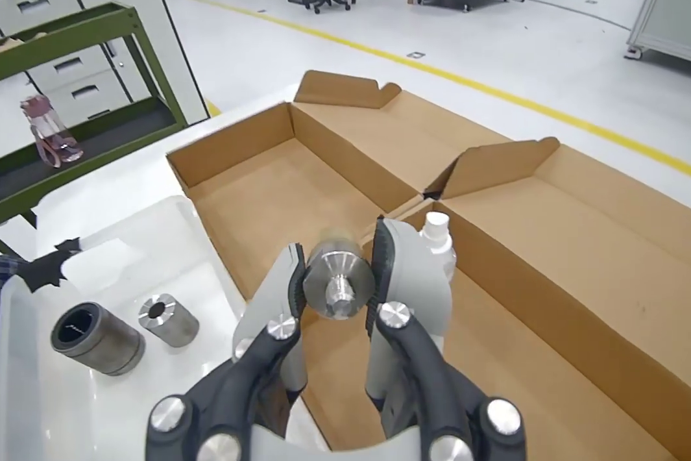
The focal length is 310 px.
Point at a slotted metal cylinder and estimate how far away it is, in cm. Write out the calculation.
Position in the image: (166, 321)
Opposite edges: (145, 302), (193, 338)
Apparent size = sqrt((193 - 145)^2 + (338 - 302)^2) = 60 px
Physical size ≈ 6.1 cm
Distance from the camera = focal length * physical size / apparent size = 310 * 6.1 / 60 = 31.5 cm
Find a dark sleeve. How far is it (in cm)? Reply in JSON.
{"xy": [97, 341], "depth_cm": 28.1}
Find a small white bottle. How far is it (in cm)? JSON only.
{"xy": [437, 232], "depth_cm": 22.1}
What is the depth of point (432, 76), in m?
2.087
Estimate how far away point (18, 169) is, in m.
0.951
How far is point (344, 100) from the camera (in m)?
0.567
